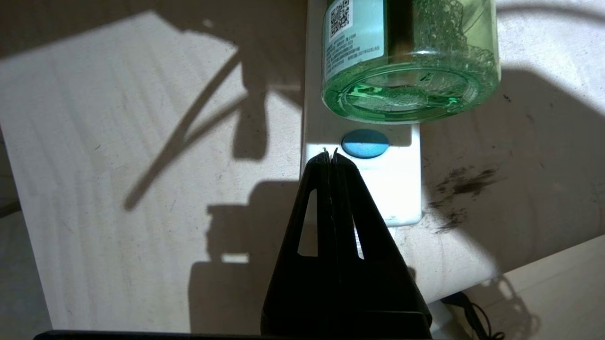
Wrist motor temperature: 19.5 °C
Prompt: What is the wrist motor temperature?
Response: 19.5 °C

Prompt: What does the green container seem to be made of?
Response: It seems to be made of clear green glass or plastic.

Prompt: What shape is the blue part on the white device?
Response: It looks round or oval.

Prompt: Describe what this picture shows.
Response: A black gripper points at a white device with a blue button, with a see-through green container above it and dark shadows across a pale surface.

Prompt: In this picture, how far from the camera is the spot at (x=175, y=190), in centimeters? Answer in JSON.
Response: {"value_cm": 17.1}

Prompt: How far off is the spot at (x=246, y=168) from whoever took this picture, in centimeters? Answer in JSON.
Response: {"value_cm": 17.4}

